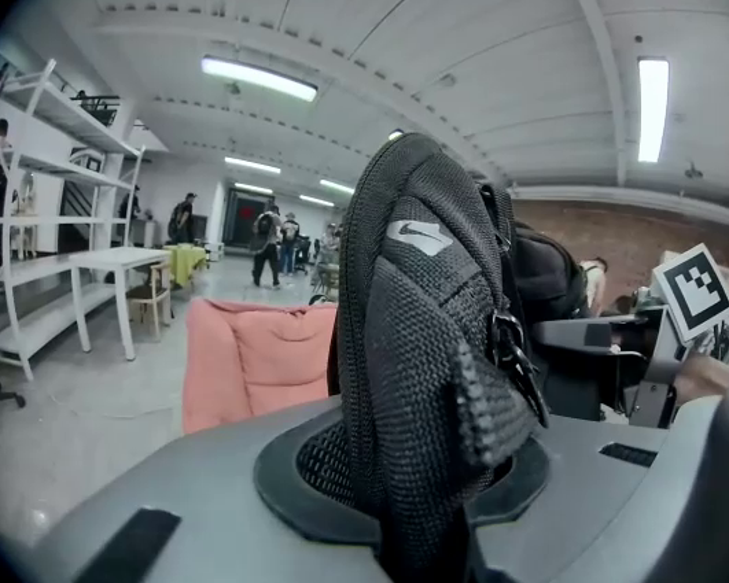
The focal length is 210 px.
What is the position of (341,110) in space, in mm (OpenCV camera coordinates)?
(-404, -2507, 2359)

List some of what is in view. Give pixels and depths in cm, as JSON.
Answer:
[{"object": "pink seat", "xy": [247, 358], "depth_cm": 53.9}]

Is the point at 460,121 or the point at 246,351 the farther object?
the point at 460,121

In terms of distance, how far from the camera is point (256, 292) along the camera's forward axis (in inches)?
138.77

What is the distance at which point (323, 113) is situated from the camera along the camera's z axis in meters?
2.476

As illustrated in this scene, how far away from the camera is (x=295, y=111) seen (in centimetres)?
250.5

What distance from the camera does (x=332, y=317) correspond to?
0.726 m

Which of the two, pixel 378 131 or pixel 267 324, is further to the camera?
pixel 378 131

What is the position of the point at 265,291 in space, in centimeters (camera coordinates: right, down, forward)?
(-181.8, 0.2, 371.4)

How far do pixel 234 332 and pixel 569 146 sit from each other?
11.542 feet

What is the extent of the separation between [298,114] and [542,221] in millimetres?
4240

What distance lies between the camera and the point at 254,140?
3.548 m

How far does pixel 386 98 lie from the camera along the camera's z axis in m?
1.738

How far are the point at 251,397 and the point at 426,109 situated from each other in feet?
9.935

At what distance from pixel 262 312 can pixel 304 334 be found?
0.142m

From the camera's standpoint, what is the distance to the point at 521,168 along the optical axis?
95.88 inches

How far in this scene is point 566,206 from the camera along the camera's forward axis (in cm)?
218.6
